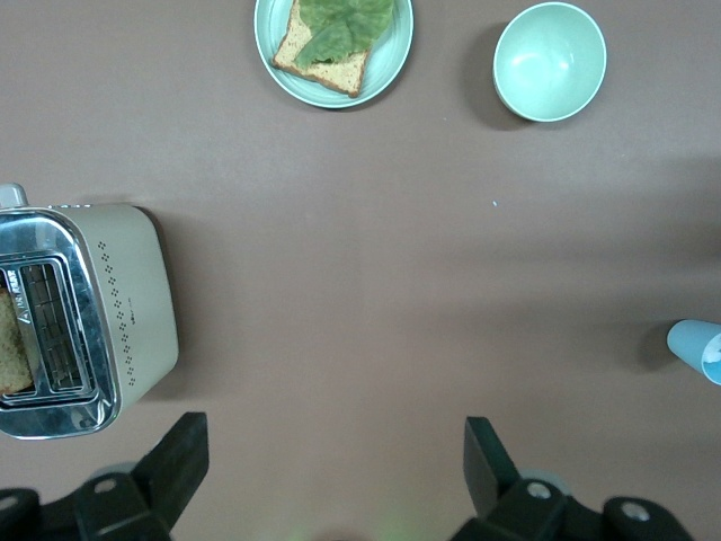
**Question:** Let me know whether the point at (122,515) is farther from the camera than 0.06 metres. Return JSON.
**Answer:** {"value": true}

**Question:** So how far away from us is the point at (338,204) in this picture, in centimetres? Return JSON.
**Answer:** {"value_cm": 60.4}

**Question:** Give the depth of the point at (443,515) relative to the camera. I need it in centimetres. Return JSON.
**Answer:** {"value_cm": 69.0}

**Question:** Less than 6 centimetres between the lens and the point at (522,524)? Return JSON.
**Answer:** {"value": false}

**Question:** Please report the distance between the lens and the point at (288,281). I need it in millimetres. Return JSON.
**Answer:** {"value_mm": 624}

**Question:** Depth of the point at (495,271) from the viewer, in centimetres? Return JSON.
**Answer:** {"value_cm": 61.9}

